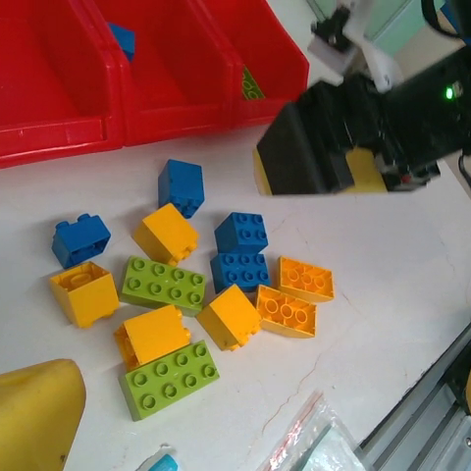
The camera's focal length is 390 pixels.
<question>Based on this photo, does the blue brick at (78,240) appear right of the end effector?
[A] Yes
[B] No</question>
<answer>[B]</answer>
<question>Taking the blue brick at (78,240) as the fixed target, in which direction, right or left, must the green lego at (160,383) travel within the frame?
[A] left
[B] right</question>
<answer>[A]</answer>
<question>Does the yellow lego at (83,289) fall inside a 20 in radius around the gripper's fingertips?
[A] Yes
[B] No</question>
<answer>[A]</answer>
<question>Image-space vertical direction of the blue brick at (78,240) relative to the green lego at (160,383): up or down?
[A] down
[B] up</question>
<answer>[B]</answer>
